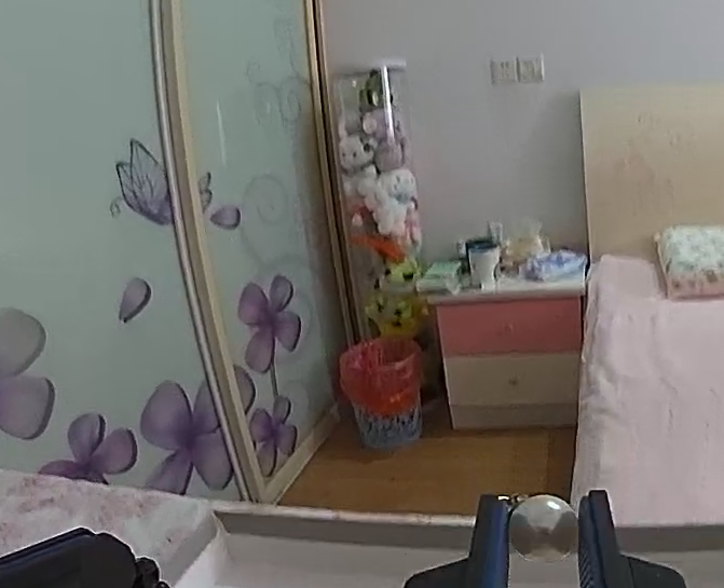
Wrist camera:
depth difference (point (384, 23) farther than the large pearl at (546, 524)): 2.10 m
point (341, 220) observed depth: 2.37 m
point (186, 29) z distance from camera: 1.59 m
